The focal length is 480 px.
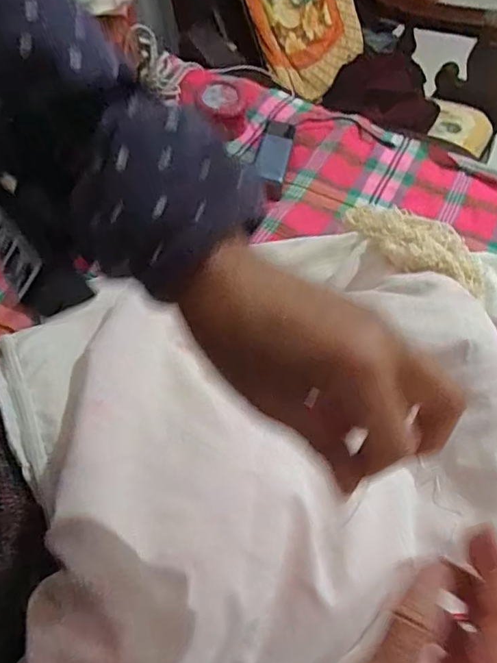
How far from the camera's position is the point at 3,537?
11.67 inches

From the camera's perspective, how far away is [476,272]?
2.042 feet

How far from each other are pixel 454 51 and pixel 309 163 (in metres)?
0.966

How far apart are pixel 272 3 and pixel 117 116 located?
1232 mm

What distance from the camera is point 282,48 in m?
1.235

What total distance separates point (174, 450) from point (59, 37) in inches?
9.59

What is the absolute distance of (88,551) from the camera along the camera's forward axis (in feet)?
0.865

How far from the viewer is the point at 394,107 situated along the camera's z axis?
141.9 cm

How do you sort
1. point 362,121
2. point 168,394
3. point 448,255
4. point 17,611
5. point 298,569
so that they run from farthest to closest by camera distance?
point 362,121 > point 448,255 > point 168,394 > point 298,569 > point 17,611

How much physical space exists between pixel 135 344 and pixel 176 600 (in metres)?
0.249

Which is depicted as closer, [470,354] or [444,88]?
[470,354]

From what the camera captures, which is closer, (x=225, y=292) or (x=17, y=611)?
(x=225, y=292)

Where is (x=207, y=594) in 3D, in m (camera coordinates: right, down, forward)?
(-0.024, 0.160, 0.272)

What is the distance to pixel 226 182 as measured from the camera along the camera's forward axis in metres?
0.201

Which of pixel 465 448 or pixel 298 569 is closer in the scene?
pixel 298 569

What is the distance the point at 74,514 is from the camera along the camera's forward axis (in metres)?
0.279

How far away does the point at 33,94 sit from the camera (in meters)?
0.222

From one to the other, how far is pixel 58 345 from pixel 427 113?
1.300 m

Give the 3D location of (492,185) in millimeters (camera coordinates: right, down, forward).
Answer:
(437, -247, 862)

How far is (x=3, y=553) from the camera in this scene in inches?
11.46

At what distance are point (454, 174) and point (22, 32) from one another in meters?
0.819

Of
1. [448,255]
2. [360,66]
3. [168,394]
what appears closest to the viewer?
[168,394]

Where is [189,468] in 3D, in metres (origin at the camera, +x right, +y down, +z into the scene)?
(-0.041, 0.103, 0.345)
